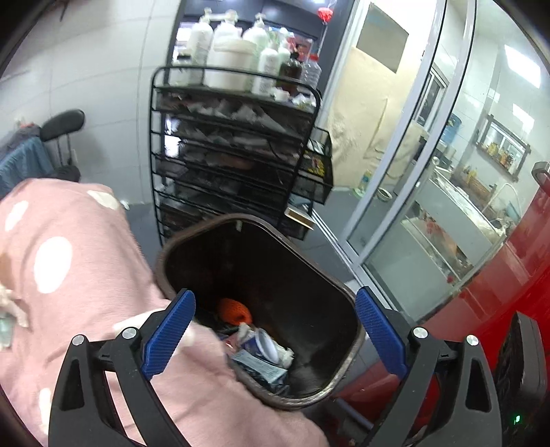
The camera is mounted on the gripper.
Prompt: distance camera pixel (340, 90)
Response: 118.6 centimetres.

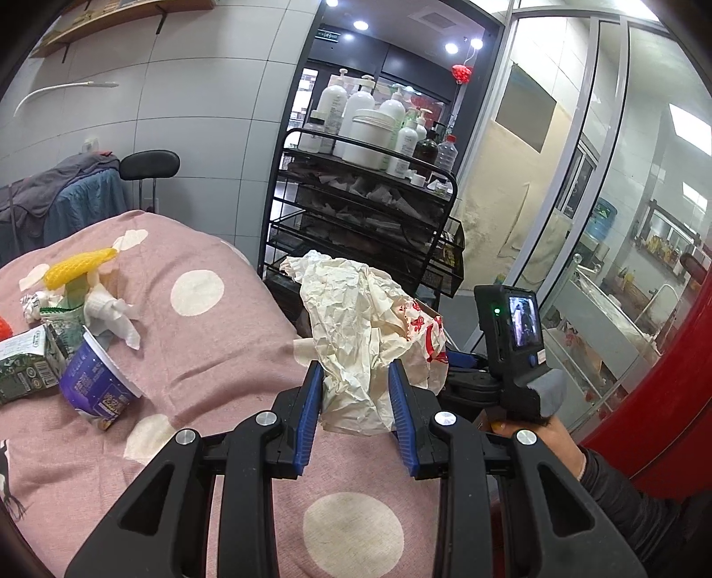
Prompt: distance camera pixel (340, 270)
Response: 14.6 centimetres.

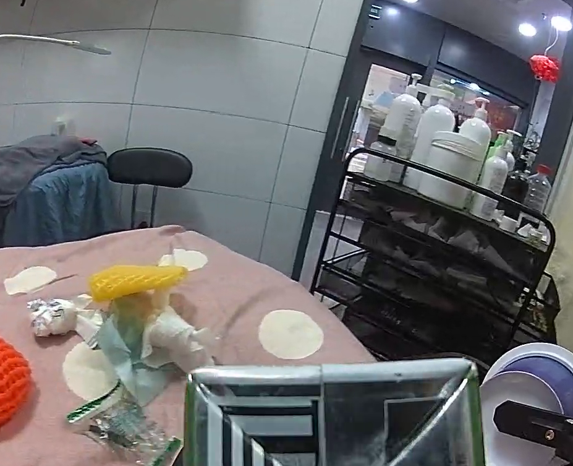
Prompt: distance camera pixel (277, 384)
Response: 7.1 centimetres.

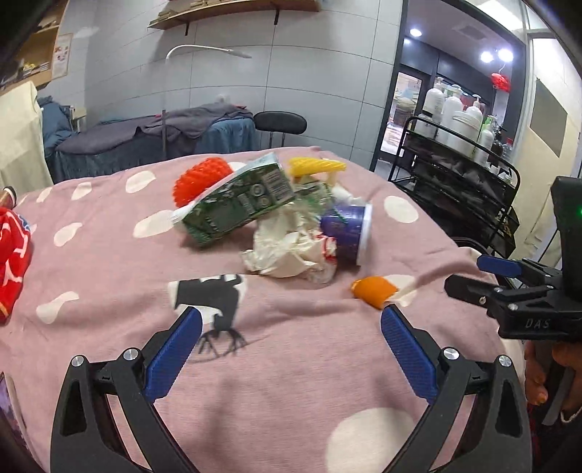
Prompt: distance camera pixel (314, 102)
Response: 114.3 centimetres.

